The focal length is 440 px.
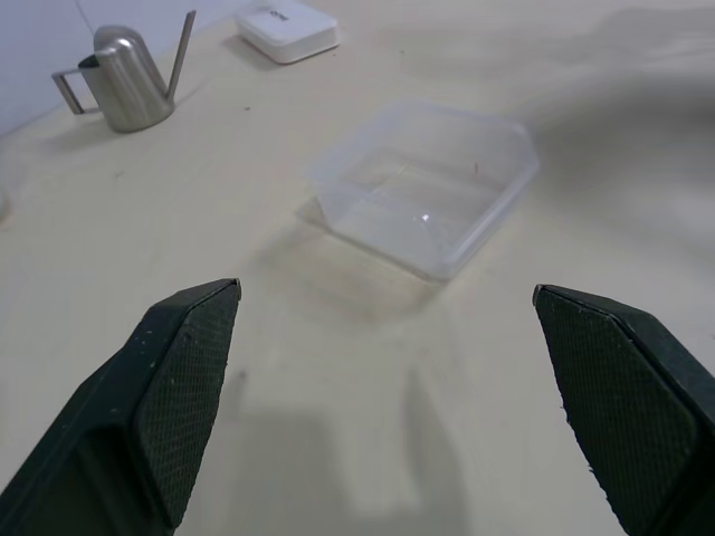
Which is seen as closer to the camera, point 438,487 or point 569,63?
point 438,487

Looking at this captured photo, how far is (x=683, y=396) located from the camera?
6.0 centimetres

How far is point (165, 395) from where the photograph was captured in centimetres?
6.6

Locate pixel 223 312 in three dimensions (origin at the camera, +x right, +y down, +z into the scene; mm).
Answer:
(-28, 9, 92)

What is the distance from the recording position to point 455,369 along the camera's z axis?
0.655 ft

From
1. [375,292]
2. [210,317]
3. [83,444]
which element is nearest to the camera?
[83,444]

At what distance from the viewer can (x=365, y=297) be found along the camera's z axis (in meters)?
0.24

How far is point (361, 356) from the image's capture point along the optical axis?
0.21 metres

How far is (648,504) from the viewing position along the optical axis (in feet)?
0.21

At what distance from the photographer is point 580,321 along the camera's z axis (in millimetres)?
84

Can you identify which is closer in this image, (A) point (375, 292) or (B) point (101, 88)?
(A) point (375, 292)

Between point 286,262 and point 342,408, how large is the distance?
10.4 centimetres

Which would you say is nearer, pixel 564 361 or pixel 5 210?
pixel 564 361

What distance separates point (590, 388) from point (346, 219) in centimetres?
21.0

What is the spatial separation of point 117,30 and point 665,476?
19.77 inches

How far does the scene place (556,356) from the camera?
0.09 metres

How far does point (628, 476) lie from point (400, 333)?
0.490ft

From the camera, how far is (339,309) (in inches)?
9.14

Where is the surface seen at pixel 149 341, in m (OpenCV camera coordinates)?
(-0.033, 0.011, 0.068)

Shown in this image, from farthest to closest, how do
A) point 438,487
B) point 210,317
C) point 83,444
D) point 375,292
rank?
point 375,292, point 438,487, point 210,317, point 83,444

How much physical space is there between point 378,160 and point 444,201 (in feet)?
0.24

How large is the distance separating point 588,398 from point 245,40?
0.64m

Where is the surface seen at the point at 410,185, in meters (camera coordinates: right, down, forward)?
(0.035, -0.056, 0.297)
